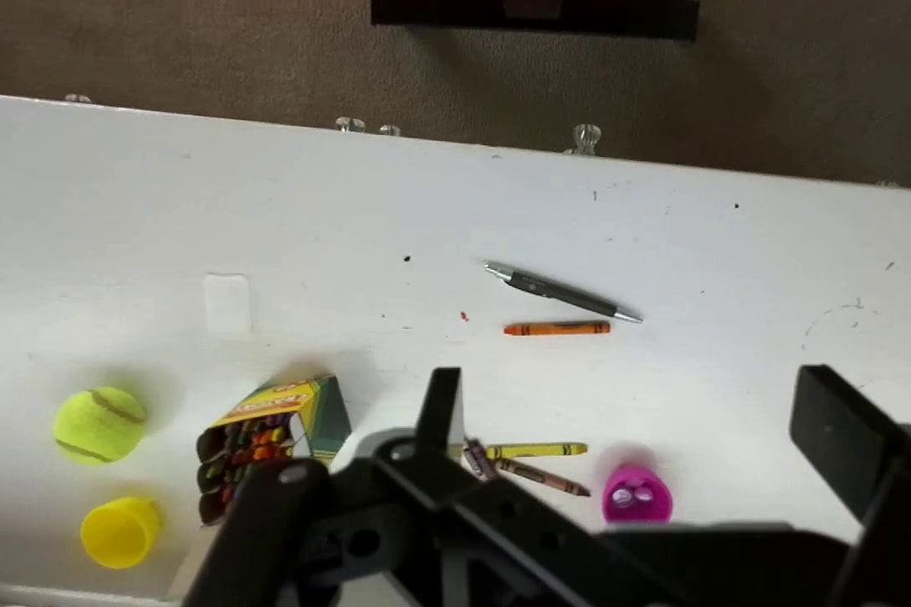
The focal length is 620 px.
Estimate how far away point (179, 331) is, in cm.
53.7
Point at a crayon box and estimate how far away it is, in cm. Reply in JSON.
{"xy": [329, 418], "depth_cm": 51.1}
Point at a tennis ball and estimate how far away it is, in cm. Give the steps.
Location: (99, 426)
Endpoints: (99, 387), (99, 464)
Apparent span = 464 - 387 = 77 px
Real span ~ 6.3 cm
Distance from the camera = focal length * real span / apparent span = 620 * 6.3 / 77 = 50.7 cm
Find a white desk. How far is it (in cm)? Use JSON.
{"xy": [729, 278], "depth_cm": 52.3}
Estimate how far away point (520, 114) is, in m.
1.423
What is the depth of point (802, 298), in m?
0.526
